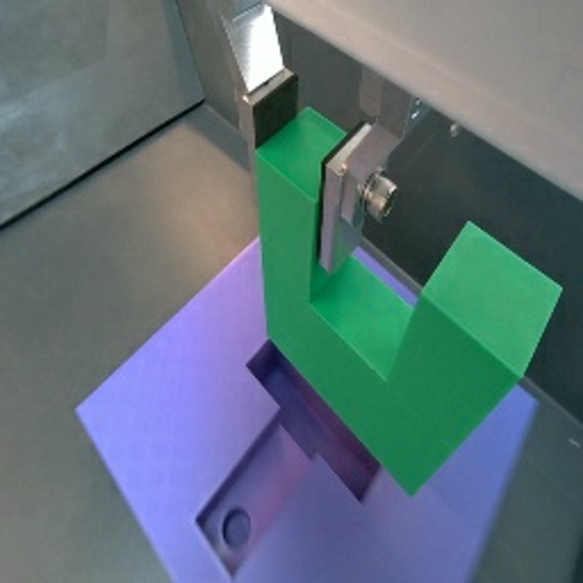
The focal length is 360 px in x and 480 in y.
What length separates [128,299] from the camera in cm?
34.4

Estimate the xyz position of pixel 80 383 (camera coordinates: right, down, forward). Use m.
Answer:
(-0.174, 0.059, 0.301)

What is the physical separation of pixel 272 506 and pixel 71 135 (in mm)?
383

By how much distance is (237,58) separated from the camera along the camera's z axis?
4.79 inches

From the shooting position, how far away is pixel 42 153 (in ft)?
1.29

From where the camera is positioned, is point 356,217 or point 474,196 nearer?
point 356,217

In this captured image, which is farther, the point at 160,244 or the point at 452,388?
the point at 160,244

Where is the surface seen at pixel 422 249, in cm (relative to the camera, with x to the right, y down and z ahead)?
(14.1, -3.2, 36.3)

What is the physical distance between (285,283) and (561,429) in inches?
11.50

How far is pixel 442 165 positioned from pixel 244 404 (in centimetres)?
23.7

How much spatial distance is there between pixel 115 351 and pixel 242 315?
0.13 meters

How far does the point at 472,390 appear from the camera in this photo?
106mm

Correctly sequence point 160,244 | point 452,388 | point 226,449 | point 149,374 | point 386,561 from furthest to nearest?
1. point 160,244
2. point 149,374
3. point 226,449
4. point 386,561
5. point 452,388

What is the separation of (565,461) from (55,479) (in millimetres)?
406

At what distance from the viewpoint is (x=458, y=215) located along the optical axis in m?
0.33

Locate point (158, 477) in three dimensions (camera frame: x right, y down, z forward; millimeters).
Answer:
(-79, 87, 219)

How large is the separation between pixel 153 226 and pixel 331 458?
262mm

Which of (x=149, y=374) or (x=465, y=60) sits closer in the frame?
(x=465, y=60)

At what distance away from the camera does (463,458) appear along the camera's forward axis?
0.767 feet

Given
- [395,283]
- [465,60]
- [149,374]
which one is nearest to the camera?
[465,60]

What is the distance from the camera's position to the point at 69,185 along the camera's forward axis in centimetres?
41.0

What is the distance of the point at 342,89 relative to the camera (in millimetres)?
365

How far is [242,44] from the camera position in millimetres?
122
